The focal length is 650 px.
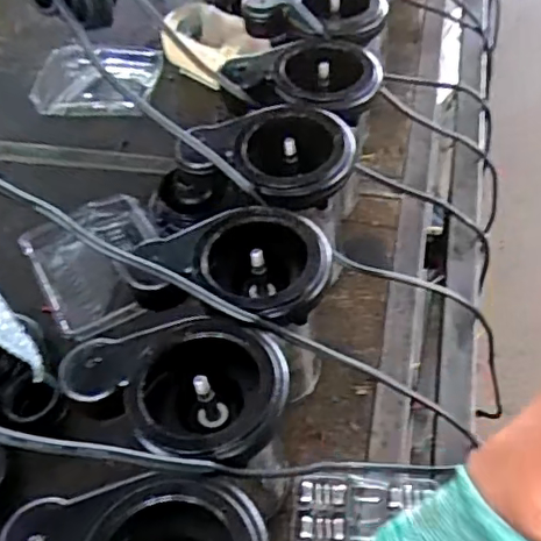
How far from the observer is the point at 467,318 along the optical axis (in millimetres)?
697

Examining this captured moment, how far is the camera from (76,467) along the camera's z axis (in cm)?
62.9

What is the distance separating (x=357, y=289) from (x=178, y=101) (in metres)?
0.443

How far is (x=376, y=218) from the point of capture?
801 mm

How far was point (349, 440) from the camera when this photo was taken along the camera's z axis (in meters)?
0.621

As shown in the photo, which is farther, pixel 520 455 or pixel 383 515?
pixel 383 515

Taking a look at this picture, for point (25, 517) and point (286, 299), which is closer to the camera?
point (25, 517)

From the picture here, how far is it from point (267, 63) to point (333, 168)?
0.568 feet

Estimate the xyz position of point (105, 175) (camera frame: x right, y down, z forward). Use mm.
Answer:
(-217, -124, 888)

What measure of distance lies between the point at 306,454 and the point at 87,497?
251 millimetres

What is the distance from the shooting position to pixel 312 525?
548 millimetres

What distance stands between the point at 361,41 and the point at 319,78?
0.091 metres

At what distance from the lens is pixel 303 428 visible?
63.8 cm

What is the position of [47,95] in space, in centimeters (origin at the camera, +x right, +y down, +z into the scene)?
(-30.8, -23.9, 94.5)

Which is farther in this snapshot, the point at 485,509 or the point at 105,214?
the point at 105,214

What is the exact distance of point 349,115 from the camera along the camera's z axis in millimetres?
661

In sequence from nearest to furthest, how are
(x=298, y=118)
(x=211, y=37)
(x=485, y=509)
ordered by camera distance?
(x=485, y=509) → (x=298, y=118) → (x=211, y=37)

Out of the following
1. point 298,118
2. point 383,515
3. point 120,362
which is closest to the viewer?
point 120,362

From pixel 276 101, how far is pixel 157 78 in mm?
377

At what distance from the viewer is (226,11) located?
991 millimetres

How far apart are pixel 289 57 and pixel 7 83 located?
0.588m

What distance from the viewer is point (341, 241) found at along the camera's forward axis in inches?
30.28

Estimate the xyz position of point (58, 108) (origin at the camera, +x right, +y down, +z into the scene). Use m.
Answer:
(-0.294, -0.224, 0.951)
